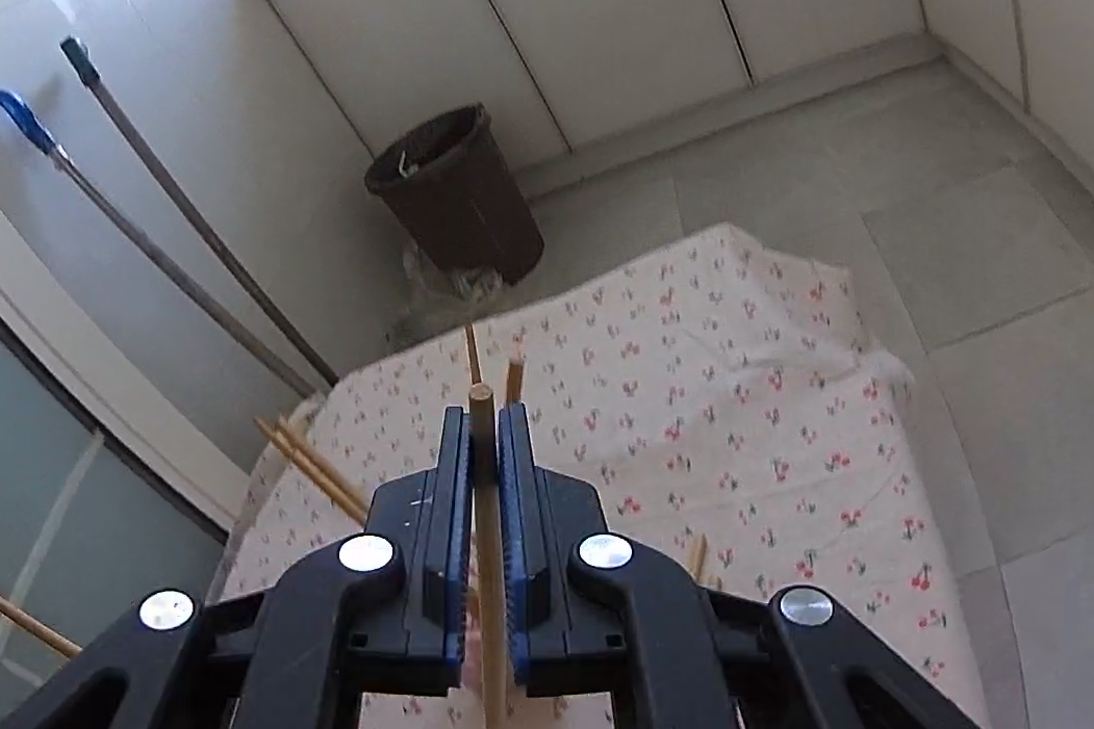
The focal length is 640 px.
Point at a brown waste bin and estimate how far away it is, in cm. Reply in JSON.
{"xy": [447, 182], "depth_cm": 106.7}
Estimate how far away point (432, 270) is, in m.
1.209
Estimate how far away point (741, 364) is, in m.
0.463
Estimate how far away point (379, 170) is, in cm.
119.7
